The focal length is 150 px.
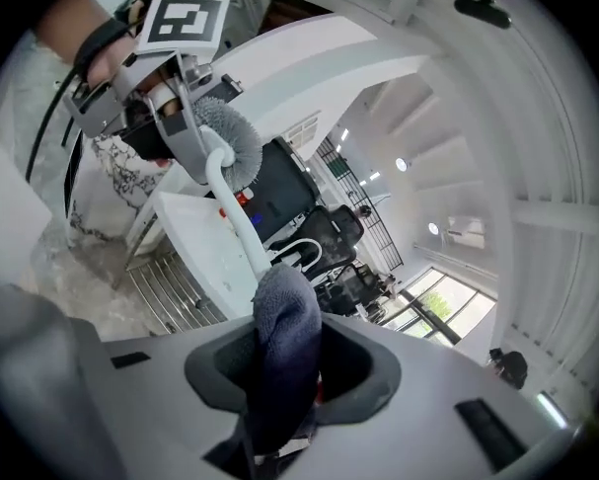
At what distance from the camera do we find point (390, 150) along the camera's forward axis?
4.191 metres

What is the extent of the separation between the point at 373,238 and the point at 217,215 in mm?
5680

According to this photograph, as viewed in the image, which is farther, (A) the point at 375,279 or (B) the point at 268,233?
(A) the point at 375,279

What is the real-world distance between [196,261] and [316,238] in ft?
2.688

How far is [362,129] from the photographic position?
4.168 meters

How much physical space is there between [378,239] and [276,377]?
6.127 meters

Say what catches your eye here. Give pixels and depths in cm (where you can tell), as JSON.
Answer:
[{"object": "cloth", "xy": [286, 352]}, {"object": "toilet brush", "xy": [229, 208], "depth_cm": 10.4}]

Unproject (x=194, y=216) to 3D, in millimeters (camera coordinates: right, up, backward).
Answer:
(-443, 98, -551)

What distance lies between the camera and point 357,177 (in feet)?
16.262

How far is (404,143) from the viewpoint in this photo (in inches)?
149.72

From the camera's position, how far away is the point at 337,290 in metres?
1.593

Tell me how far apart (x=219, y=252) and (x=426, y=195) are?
19.831 ft

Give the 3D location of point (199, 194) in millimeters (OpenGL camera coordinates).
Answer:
(-647, 299, -838)

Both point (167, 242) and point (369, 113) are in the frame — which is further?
point (369, 113)

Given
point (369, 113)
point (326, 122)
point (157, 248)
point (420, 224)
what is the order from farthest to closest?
point (420, 224) → point (369, 113) → point (326, 122) → point (157, 248)

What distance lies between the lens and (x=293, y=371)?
0.072 metres

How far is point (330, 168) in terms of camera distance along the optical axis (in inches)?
182.16

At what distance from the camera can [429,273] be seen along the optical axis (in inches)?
168.00
